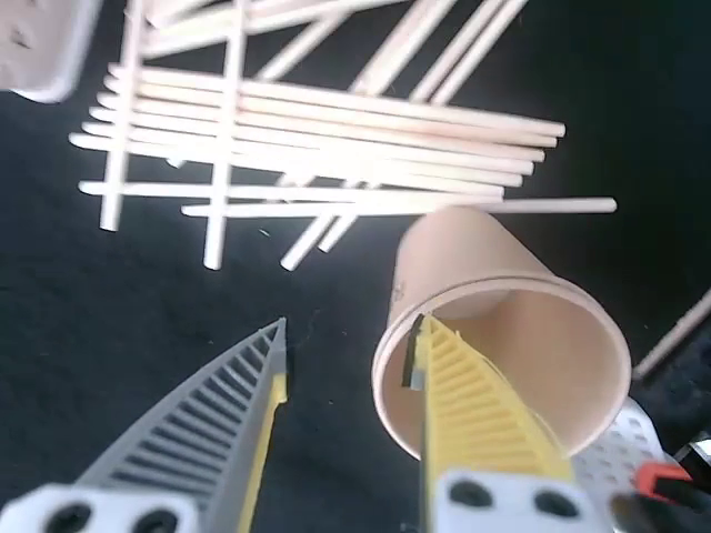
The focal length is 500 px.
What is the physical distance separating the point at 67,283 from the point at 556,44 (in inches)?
10.70

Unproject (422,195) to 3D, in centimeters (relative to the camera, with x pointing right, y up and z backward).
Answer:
(3.2, 3.3, -23.6)

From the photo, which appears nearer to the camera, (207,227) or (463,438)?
(463,438)

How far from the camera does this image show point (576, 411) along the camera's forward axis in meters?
0.16

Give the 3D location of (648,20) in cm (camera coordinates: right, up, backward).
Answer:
(12.1, 10.2, -20.8)

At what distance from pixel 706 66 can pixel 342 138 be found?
0.16 meters

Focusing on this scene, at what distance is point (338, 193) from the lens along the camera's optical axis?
0.24 metres

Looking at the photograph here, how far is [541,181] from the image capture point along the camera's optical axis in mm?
229

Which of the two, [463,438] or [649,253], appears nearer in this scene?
[463,438]

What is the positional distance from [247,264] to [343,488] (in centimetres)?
13.6

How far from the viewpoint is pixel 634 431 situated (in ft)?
0.80

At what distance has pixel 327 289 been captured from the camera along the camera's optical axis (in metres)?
0.26

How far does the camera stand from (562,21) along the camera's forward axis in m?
0.21

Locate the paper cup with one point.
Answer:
(522, 333)

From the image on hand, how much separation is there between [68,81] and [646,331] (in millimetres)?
305

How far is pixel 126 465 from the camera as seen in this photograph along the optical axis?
8.2cm

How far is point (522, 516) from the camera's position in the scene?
0.07m

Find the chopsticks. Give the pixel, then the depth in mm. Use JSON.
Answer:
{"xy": [322, 122], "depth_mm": 233}
